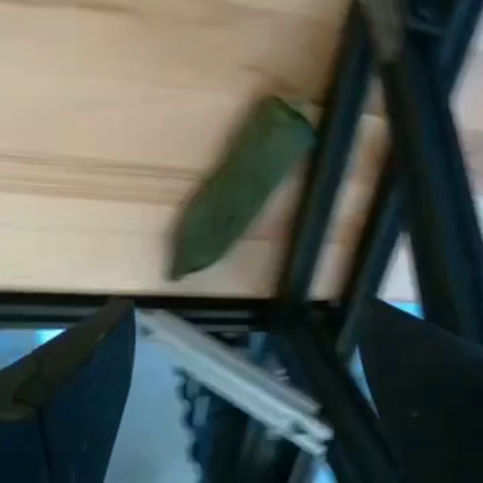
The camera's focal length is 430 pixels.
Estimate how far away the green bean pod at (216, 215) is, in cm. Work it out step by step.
Physical span ~ 13.2 cm
Edges: (170, 278), (302, 100)
Span in pixels = sqrt((302 - 170)**2 + (278 - 100)**2) = 222 px
Distance from the camera = focal length * physical span / span in pixels = 430 * 13.2 / 222 = 25.6 cm
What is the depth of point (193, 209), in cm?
25.7
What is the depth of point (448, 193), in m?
0.163
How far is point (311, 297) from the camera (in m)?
0.296
